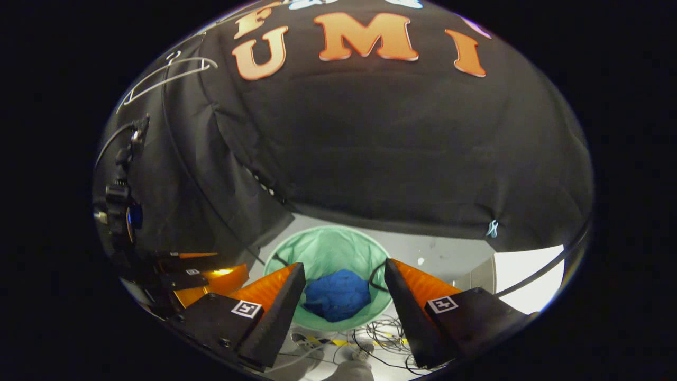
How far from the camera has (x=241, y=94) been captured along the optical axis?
56.8 cm

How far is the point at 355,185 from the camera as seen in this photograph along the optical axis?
81.6 cm

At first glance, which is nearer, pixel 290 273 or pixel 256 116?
pixel 290 273

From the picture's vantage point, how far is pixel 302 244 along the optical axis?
55.7cm

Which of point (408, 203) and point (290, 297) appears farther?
point (408, 203)

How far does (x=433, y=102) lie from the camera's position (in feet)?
1.52

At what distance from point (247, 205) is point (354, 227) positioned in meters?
0.67

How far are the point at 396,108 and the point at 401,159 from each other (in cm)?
24.2

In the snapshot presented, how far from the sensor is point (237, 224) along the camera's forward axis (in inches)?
33.31

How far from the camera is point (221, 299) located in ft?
0.21

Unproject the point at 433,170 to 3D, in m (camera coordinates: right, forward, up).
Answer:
(0.413, 0.658, 0.124)

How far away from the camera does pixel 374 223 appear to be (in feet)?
3.29

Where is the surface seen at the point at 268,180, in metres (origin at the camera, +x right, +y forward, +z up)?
(-0.424, 0.931, 0.098)

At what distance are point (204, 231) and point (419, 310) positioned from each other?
1.06 metres

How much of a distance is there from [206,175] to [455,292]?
1.01 metres

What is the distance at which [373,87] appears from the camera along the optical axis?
0.48m

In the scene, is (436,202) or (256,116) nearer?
(256,116)

